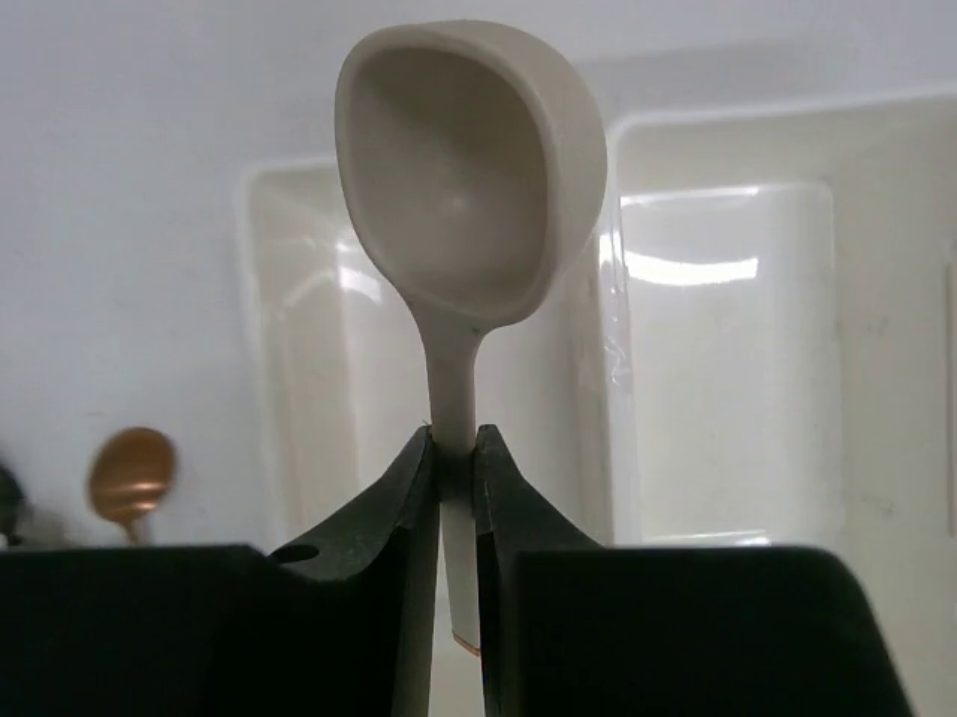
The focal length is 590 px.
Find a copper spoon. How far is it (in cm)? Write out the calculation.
Location: (135, 466)
Endpoints: (108, 520), (155, 430)
Size in the image = sqrt((155 - 108)^2 + (520 - 430)^2) = 102 px
Physical size: about 5.4 cm
Distance = focal length * physical size / size in the image = 590 * 5.4 / 102 = 31.2 cm
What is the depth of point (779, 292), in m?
0.306
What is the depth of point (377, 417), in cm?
32.2
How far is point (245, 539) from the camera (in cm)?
33.6
